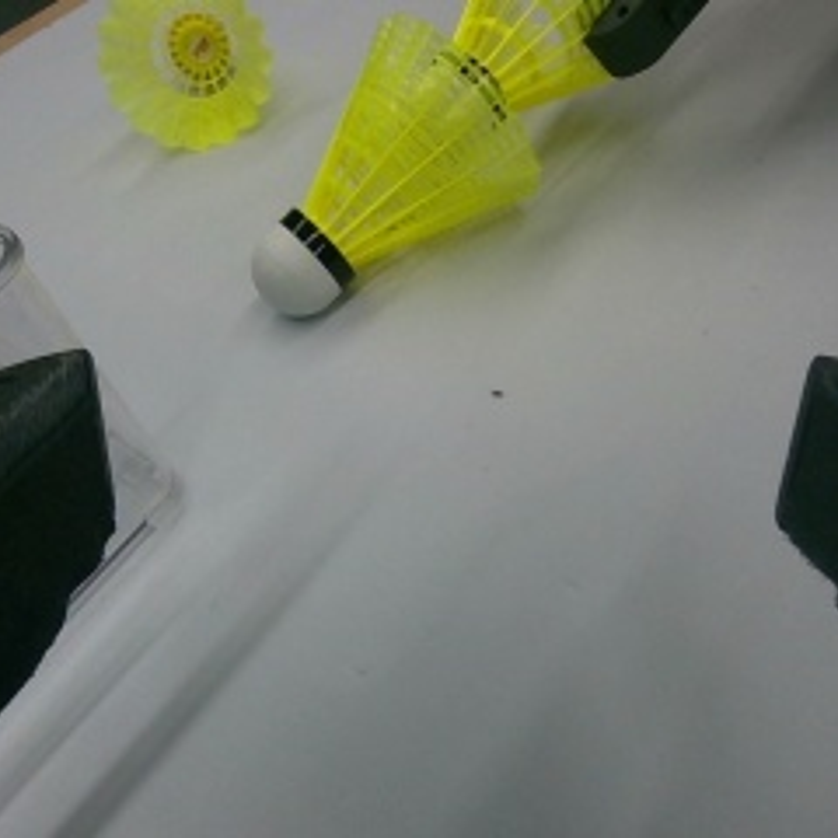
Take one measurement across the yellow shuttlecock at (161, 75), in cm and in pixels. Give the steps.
Actual span ≈ 6.2 cm
Edges: (103, 75), (267, 75)
Span in pixels = 267 - 103 = 164 px
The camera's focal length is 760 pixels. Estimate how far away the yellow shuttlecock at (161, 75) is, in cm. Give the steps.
Depth = focal length * actual span / span in pixels = 760 * 6.2 / 164 = 28.7 cm
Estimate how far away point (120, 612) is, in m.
0.175
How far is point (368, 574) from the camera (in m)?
0.167
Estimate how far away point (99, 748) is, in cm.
15.5
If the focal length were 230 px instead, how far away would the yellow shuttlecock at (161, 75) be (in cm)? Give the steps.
Depth = focal length * actual span / span in pixels = 230 * 6.2 / 164 = 8.7 cm
